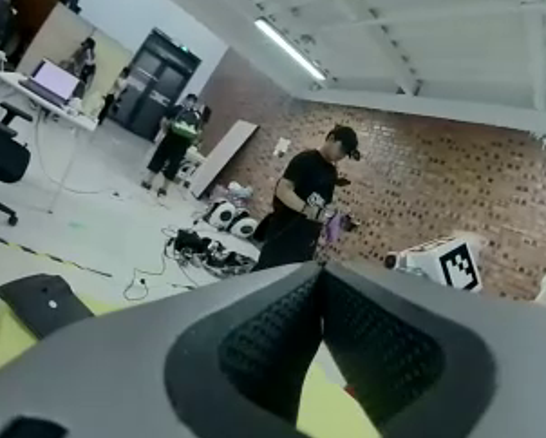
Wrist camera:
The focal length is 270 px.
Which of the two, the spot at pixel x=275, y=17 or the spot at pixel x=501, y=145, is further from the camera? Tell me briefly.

The spot at pixel x=275, y=17.

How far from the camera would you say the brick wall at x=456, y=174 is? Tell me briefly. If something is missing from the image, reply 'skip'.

2.35 metres.

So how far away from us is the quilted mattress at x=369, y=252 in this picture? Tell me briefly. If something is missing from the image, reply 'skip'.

skip

